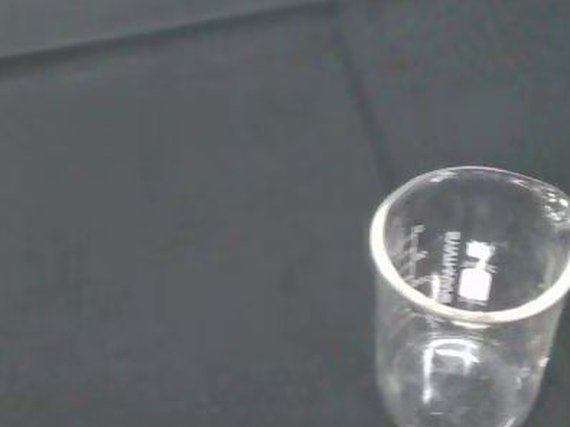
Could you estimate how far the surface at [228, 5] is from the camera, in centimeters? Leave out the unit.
56.8

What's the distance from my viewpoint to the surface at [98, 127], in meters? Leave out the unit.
0.499

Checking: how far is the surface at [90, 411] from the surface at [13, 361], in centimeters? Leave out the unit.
4.8

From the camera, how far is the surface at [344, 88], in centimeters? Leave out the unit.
50.4

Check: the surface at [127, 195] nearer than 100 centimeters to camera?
Yes

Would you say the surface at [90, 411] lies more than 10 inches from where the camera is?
Yes

